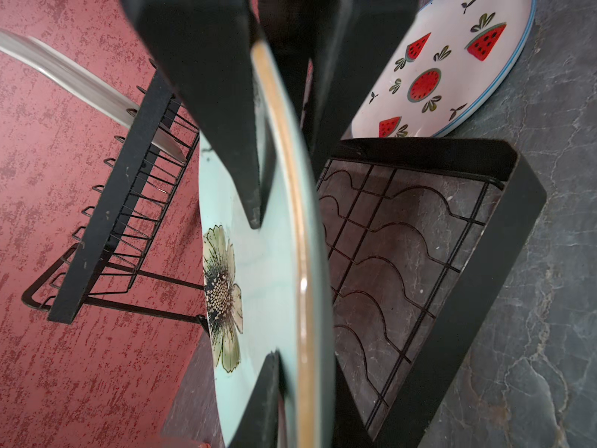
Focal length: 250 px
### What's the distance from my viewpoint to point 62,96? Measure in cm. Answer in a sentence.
Along the camera's viewing axis, point 62,96 is 46cm out.

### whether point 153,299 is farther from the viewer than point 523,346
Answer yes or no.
Yes.

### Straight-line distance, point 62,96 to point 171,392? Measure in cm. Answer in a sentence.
In the real scene, point 62,96 and point 171,392 are separated by 66cm, point to point.

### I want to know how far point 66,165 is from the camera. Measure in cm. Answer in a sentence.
Point 66,165 has a depth from the camera of 48cm.

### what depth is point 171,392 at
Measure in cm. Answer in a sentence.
In this image, the depth of point 171,392 is roughly 65cm.

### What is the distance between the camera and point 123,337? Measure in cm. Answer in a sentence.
Point 123,337 appears at a camera distance of 58cm.

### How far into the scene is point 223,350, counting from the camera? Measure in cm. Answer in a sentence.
The depth of point 223,350 is 18cm.

